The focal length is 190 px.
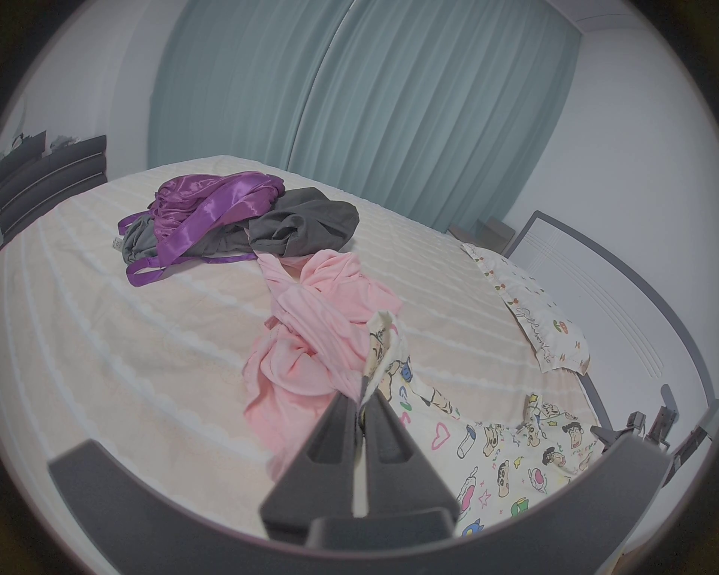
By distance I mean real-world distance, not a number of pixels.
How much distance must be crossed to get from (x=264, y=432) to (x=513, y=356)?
0.523 meters

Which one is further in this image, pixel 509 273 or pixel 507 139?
pixel 507 139

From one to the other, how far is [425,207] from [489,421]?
4.516 ft

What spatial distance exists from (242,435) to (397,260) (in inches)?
19.88

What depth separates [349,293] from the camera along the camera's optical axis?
0.882ft

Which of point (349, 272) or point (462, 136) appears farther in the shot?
point (462, 136)

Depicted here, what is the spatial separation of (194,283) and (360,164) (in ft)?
4.170

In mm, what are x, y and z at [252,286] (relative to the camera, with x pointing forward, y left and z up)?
(274, 160, 1)

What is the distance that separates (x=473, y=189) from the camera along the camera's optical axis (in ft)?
4.032

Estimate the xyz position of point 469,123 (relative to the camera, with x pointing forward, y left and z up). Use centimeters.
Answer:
(92.5, -72.9, 108.1)

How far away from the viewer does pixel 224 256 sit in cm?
29.8

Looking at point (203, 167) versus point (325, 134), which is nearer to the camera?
point (203, 167)

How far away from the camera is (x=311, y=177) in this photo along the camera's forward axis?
1.249 metres

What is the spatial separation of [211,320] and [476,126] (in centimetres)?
163.9

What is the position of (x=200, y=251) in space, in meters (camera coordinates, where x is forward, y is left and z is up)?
(0.265, 0.262, 0.059)

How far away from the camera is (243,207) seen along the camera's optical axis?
26.1 cm

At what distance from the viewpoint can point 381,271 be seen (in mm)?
453

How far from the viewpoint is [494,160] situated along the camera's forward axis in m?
1.055

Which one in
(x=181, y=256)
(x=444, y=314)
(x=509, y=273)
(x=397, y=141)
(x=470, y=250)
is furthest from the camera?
(x=397, y=141)

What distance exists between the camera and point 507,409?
0.251 metres

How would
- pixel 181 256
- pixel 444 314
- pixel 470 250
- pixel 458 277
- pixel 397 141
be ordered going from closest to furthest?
1. pixel 181 256
2. pixel 444 314
3. pixel 458 277
4. pixel 470 250
5. pixel 397 141

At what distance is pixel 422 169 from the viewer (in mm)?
1152

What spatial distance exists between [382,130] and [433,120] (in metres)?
0.342
